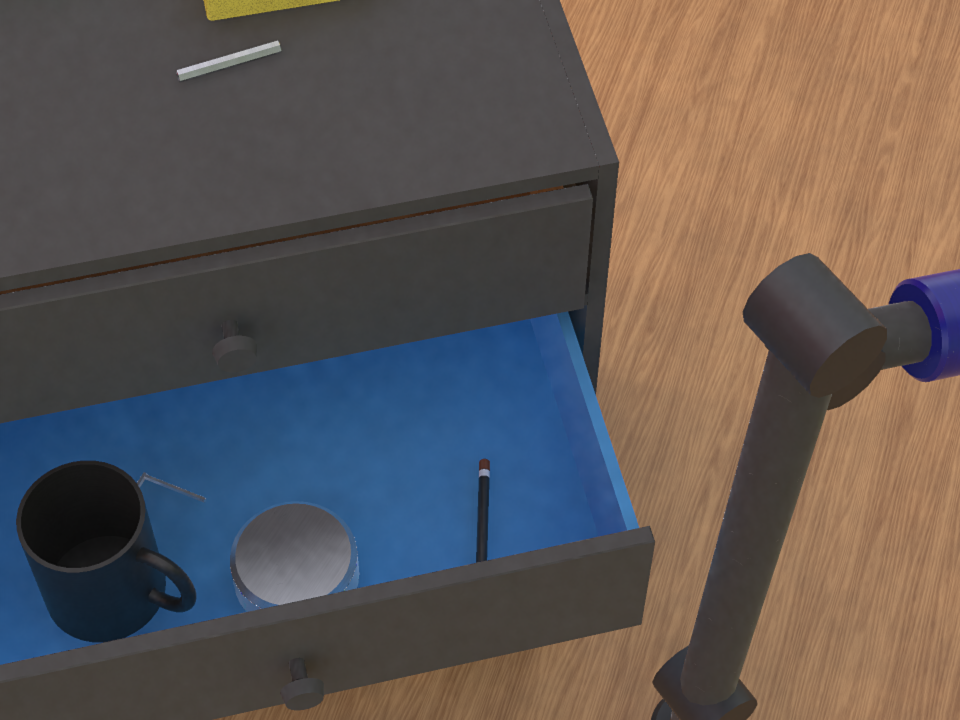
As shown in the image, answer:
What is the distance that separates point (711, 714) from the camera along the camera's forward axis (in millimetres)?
1427

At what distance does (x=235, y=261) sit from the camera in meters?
1.150

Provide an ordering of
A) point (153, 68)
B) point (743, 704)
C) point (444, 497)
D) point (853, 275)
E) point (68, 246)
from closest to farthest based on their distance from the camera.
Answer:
1. point (68, 246)
2. point (153, 68)
3. point (444, 497)
4. point (743, 704)
5. point (853, 275)

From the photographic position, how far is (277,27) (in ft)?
4.057

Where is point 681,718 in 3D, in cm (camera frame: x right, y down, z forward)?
(15.2, 27.0, 144.9)

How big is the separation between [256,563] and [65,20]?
0.375 m

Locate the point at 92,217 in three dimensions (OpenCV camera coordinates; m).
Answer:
(-0.231, -0.085, 1.150)

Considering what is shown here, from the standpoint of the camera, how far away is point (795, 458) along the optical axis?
1150mm

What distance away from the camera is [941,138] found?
1.901m

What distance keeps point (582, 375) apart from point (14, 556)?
0.408 m

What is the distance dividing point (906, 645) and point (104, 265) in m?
0.790

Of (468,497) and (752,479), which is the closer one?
(752,479)

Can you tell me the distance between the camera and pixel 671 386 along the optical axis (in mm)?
1736

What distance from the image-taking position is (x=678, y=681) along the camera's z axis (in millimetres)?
1444

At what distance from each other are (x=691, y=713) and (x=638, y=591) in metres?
0.226

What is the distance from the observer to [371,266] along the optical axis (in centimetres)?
118.2

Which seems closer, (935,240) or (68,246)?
(68,246)

